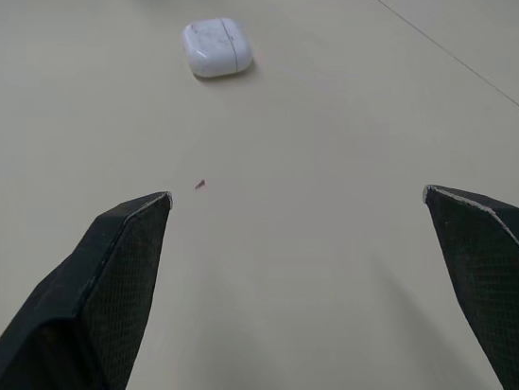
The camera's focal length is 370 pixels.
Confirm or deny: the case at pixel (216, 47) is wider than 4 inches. no
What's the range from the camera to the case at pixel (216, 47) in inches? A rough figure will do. 10
